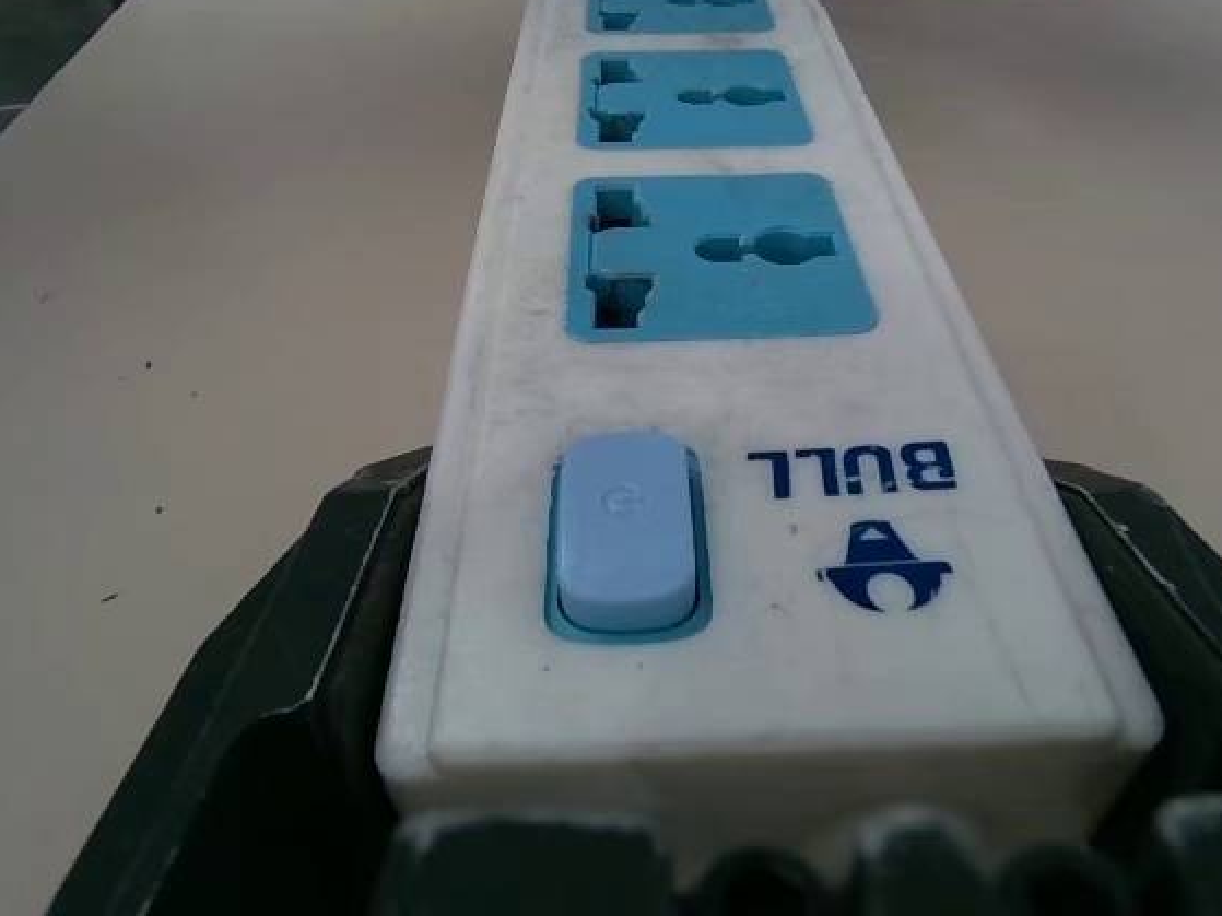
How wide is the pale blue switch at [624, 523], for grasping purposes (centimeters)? 1.1
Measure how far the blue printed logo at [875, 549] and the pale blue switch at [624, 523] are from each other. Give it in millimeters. 20
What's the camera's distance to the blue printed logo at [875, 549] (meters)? 0.068
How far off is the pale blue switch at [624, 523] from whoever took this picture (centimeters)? 6.7
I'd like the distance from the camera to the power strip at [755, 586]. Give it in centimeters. 6.6
